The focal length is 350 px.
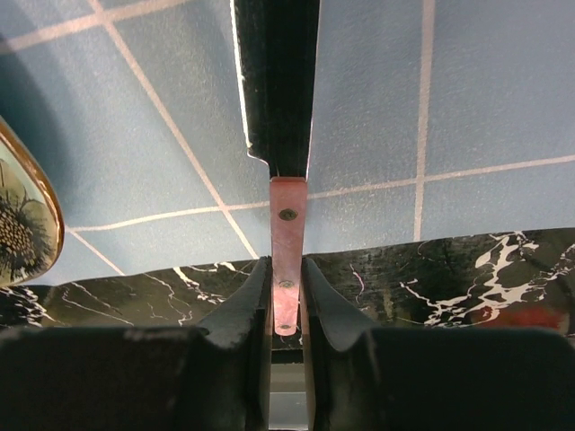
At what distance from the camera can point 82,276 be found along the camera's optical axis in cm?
21.0

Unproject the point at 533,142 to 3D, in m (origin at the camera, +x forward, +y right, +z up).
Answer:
(0.121, 0.084, 0.027)

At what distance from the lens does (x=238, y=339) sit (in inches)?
2.65

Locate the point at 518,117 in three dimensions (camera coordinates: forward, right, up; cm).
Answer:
(11.3, 7.4, 3.3)

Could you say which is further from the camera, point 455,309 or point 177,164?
point 455,309

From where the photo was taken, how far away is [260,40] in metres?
0.076

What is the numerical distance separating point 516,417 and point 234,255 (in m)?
0.166

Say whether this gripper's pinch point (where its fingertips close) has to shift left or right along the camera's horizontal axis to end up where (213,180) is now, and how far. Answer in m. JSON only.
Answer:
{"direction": "left", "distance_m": 0.029}

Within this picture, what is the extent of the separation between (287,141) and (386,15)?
41 millimetres

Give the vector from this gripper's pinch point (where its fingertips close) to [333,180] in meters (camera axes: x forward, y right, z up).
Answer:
(-0.010, 0.019, 0.035)

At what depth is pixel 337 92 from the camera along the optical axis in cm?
10.8

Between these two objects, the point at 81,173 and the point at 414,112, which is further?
the point at 81,173

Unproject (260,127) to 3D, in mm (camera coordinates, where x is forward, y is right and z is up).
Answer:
(93, -8, 24)

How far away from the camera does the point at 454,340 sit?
3.4cm

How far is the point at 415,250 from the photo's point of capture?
18.2 centimetres

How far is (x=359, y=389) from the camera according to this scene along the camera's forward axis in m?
0.041

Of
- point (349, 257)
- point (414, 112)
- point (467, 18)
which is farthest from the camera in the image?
point (349, 257)

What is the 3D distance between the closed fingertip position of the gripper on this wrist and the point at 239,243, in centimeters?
3.9

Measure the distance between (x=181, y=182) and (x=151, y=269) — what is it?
84 mm

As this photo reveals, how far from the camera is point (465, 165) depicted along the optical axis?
0.431 ft

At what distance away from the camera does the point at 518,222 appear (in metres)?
0.158

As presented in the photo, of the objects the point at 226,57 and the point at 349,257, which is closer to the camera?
the point at 226,57

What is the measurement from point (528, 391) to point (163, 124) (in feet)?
0.393

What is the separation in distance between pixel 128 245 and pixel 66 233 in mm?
29

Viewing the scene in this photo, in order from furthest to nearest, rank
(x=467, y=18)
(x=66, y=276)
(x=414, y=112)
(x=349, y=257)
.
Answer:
(x=66, y=276) > (x=349, y=257) > (x=414, y=112) > (x=467, y=18)

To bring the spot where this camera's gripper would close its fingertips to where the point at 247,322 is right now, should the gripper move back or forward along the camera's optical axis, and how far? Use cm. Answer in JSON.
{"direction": "back", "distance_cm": 6.8}
